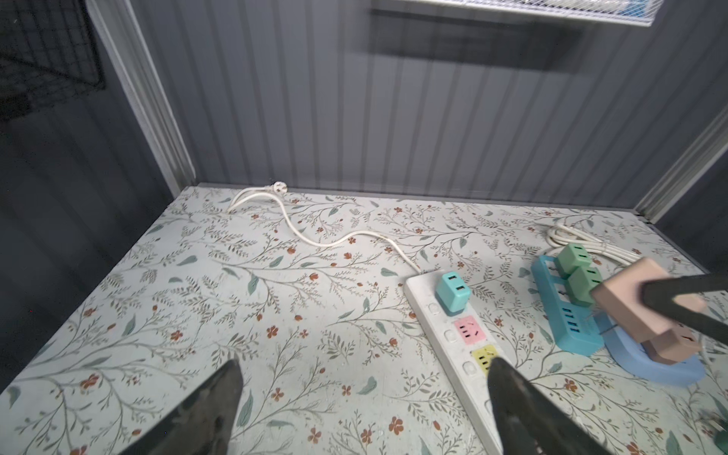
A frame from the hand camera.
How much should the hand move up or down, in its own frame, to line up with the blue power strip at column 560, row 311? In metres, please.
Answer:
Down 0.194 m.
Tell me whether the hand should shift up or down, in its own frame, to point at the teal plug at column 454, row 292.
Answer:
Down.
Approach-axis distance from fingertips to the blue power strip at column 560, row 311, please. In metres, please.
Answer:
0.229 m.
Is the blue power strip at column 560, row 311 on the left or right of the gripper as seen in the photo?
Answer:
Right.
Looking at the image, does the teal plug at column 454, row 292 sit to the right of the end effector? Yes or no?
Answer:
Yes.
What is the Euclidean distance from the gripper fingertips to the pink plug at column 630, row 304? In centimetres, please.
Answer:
21.1 cm.
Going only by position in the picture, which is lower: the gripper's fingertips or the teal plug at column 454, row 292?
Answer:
The gripper's fingertips.
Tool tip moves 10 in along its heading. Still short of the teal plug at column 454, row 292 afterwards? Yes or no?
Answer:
No.
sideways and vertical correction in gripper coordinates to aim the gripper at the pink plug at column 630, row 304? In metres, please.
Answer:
Right 0.192 m / down 0.040 m.
